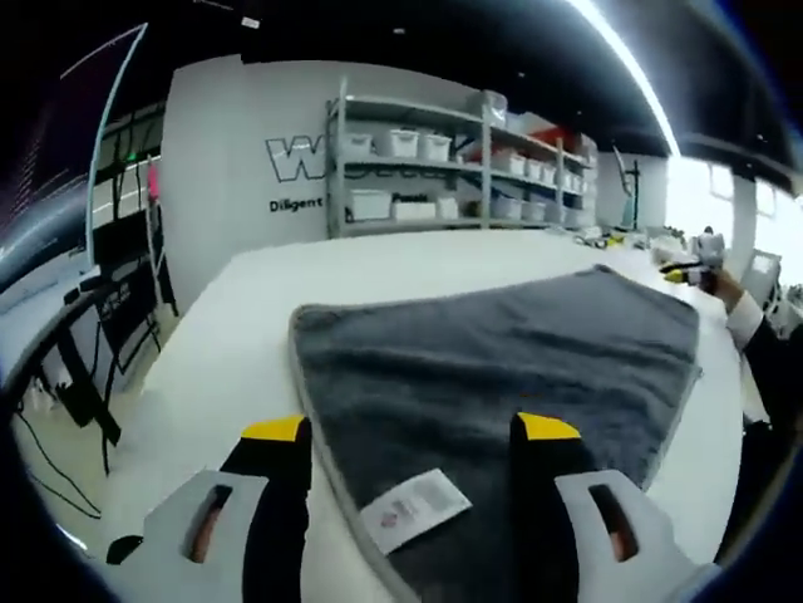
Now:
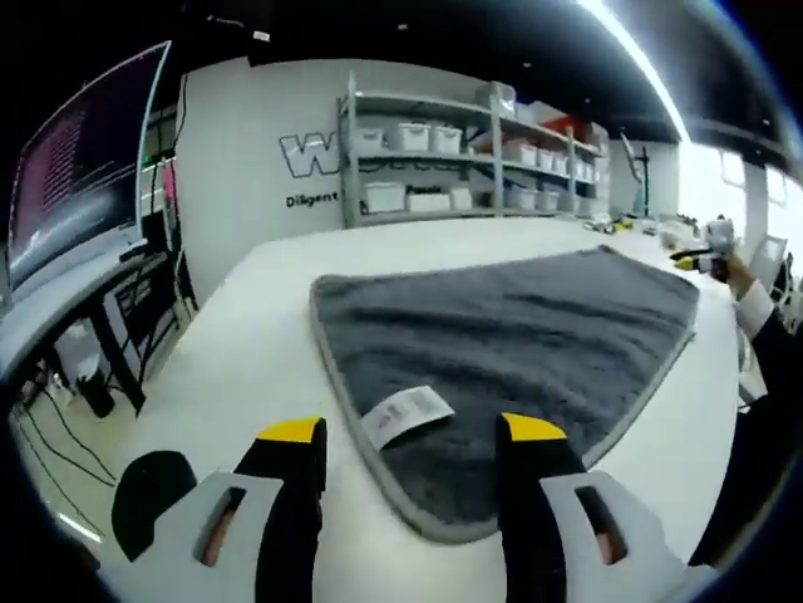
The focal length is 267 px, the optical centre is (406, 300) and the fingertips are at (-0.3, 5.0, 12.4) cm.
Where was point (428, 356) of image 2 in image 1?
[432, 419]
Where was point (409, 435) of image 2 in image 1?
[421, 537]
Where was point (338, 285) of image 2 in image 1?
[321, 316]
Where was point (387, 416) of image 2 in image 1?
[392, 514]
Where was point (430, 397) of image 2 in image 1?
[443, 488]
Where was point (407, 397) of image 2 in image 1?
[415, 490]
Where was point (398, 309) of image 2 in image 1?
[392, 353]
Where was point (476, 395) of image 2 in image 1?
[492, 474]
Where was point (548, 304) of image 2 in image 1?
[555, 343]
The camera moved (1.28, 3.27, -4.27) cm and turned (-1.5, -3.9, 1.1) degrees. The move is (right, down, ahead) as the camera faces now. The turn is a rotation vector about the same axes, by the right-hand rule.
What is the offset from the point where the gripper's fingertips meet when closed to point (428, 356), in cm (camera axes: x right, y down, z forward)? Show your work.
Match in image 1: (432, 419)
Lens distortion: too large to triangulate
Depth ~ 21.0 cm
Right of the camera = (x - centre x) * depth / focal length = (428 - 406) * 21.0 / 267 = 1.7 cm
Down from the camera = (y - centre y) * depth / focal length = (356 - 300) * 21.0 / 267 = 4.4 cm
Offset = (right, down, depth) - fingertips = (1.7, 4.4, 21.0) - (-0.3, 5.0, 12.4) = (2.0, -0.6, 8.6) cm
Would the fingertips close on that exact spot? no
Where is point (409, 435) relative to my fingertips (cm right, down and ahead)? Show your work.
Match in image 1: (421, 537)
Lens distortion: too large to triangulate
Depth ~ 13.8 cm
Right of the camera ~ 0.2 cm
Down from the camera ~ 7.7 cm
Offset = (right, down, depth) - fingertips = (0.2, 7.7, 13.8) - (-0.3, 5.0, 12.4) = (0.5, 2.7, 1.4) cm
Would the fingertips close on that exact spot? no
